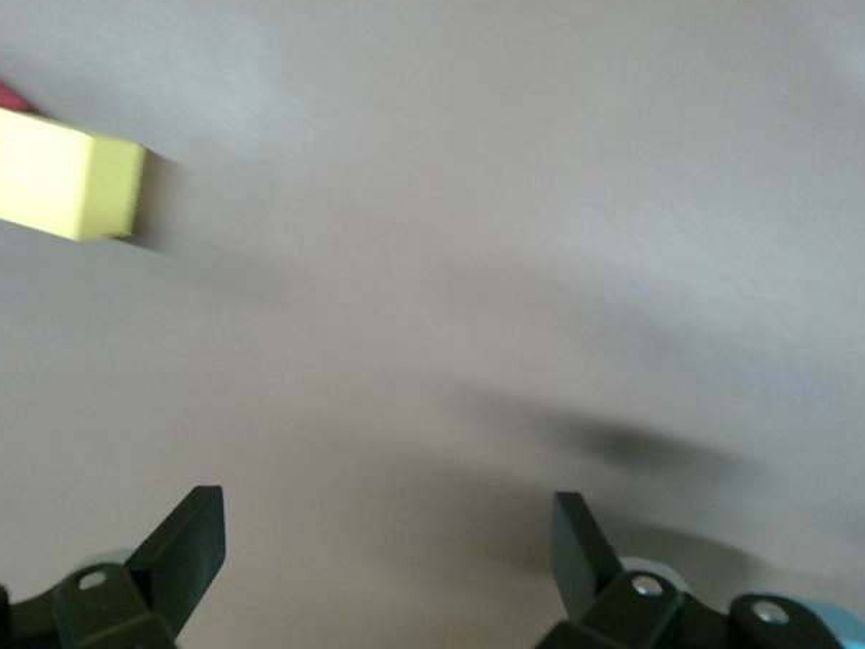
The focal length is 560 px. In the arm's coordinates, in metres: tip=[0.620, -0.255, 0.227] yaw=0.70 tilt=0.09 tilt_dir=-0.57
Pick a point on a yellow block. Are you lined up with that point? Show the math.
Yellow block: pixel (49, 176)
Spot straight below the gripper: (400, 340)
Offset right in the image: about -0.193 m
Offset up in the image: about 0.114 m
Image right, in the arm's axes = (cos(yaw), sin(yaw)) = (cos(0.70), sin(0.70)) = (0.765, 0.644)
Image up, in the arm's axes = (-sin(yaw), cos(yaw)) = (-0.644, 0.765)
Move = offset right * image right + offset up * image up = -0.193 * (0.765, 0.644) + 0.114 * (-0.644, 0.765) = (-0.221, -0.037) m
Target = tip + move = (0.620, -0.255) + (-0.221, -0.037) = (0.399, -0.292) m
Length of the move = sqrt((-0.221)^2 + (-0.037)^2) = 0.224 m
Lined up (within 0.02 m)? 0.224 >= 0.02, so no
